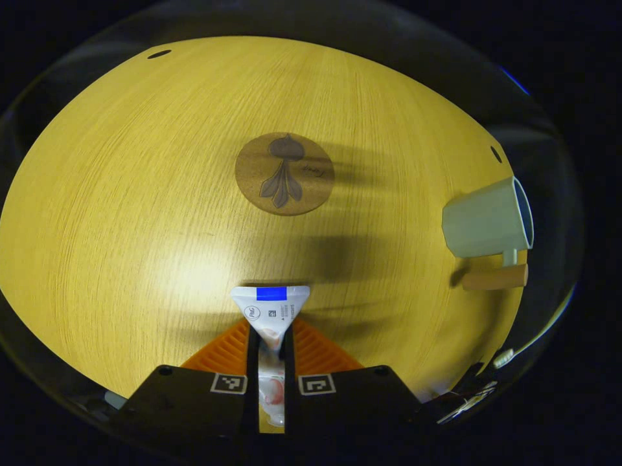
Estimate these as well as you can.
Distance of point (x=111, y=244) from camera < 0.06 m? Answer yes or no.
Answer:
no
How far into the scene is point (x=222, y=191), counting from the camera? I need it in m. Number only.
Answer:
0.142
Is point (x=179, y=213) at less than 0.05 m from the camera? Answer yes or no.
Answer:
no
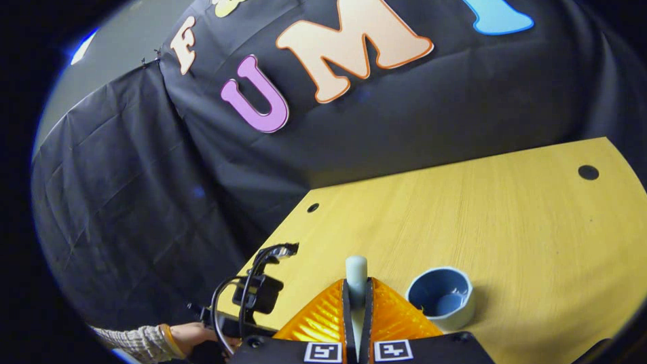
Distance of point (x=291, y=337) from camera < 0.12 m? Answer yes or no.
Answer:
yes
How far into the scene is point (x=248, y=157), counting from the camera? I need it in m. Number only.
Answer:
0.916
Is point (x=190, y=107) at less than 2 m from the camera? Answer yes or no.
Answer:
yes
